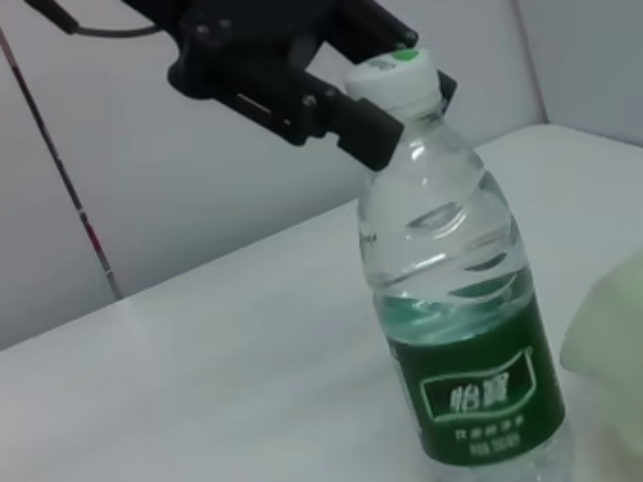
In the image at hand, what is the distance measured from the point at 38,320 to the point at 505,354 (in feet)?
1.735

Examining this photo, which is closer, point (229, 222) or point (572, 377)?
point (572, 377)

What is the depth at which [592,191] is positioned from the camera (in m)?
0.734

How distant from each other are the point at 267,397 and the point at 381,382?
0.065 metres

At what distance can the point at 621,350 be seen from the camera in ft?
1.472

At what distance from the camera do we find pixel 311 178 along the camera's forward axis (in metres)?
0.892

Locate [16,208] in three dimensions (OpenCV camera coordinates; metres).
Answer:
(-0.214, -0.022, 0.836)

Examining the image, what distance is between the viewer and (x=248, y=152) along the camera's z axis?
34.37 inches

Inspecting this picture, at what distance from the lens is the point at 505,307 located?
0.405m

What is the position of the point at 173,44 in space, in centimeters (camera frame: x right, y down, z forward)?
(-10.4, -13.9, 84.0)

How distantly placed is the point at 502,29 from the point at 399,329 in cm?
51.9

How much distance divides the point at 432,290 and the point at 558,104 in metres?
0.508

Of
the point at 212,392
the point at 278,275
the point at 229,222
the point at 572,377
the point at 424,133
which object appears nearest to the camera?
the point at 424,133

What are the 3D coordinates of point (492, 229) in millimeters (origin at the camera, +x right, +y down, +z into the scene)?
(61, -4, 404)

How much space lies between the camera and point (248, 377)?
0.638 meters

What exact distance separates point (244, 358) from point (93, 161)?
0.825ft

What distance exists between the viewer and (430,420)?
0.424m

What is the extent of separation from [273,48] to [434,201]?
76 mm

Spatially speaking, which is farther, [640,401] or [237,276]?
[237,276]

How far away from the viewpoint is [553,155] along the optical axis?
0.824 m

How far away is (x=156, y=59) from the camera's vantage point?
83.7cm

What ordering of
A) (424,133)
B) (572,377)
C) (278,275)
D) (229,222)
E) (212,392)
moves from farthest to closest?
(229,222) → (278,275) → (212,392) → (572,377) → (424,133)

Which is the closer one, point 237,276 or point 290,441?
point 290,441
